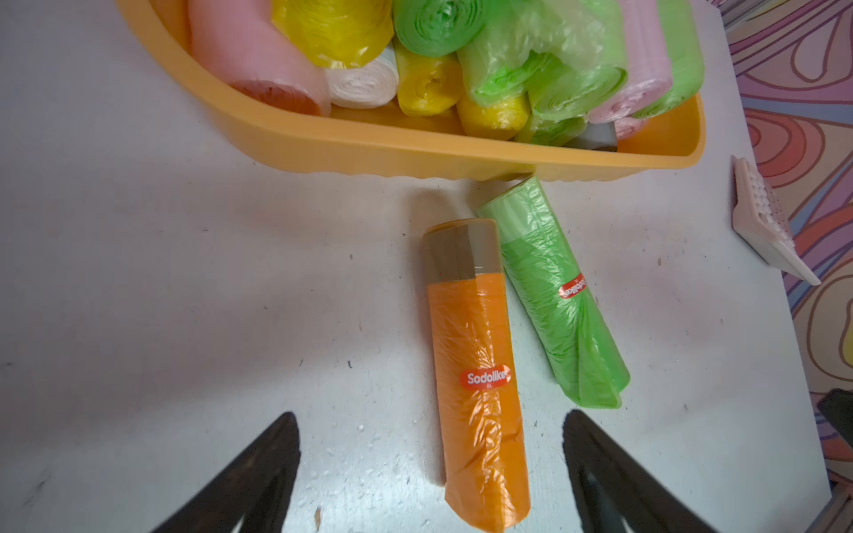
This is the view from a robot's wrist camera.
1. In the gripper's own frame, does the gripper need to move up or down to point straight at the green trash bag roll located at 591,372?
Down
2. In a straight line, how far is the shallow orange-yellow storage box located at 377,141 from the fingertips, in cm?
Approx. 9.5 cm
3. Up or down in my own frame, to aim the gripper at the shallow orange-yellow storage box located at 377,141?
Up
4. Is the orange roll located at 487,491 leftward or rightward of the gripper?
Right
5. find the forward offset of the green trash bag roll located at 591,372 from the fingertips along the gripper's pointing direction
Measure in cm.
Approx. 7.6 cm
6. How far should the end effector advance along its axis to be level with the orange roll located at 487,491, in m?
Approx. 0.021 m
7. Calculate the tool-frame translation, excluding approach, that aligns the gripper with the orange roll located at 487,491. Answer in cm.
2.9 cm right, then 7.2 cm down
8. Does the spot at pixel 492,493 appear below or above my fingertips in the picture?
Below
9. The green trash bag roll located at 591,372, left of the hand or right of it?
Right
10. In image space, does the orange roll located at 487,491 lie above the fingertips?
No
